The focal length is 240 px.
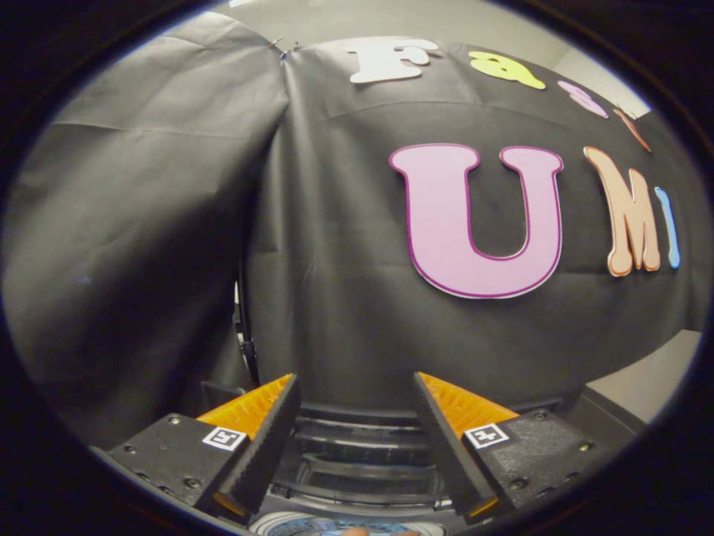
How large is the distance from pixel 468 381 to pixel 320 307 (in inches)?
11.96

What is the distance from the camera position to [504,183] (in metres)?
0.331

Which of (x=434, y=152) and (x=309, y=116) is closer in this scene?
(x=434, y=152)

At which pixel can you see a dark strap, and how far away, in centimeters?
[245,327], 37.0 centimeters

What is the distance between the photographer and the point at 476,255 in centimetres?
35.3

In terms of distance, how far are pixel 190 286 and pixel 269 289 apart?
0.129 m

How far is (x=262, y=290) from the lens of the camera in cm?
37.3

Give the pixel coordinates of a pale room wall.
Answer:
[654,380]

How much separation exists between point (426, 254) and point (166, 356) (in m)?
0.431

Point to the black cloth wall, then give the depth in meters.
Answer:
[341, 298], 0.402 meters

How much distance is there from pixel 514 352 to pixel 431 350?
0.153 metres

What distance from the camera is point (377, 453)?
0.129 metres

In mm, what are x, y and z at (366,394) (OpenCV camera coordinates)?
(16, 266, 390)

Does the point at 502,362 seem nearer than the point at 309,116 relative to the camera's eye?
Yes

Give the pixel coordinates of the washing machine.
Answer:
(358, 455)

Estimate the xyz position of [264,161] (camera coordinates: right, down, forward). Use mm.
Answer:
(-169, -224, 382)

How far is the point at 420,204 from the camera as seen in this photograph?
1.224 ft

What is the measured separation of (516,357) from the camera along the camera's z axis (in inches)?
13.10

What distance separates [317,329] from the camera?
0.395m

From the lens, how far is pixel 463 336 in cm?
36.0
